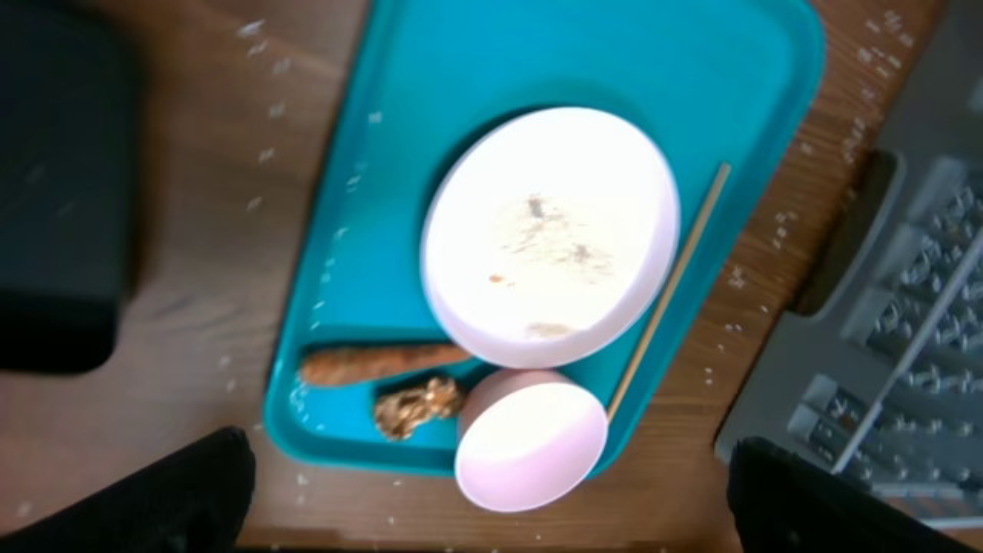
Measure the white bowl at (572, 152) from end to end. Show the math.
Real size ≈ 18.5 cm
Endpoints: (549, 109), (549, 366)
Size in the image = 366 - 109 = 257 px
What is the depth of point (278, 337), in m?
0.330
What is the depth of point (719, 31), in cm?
33.4
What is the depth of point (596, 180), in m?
0.339
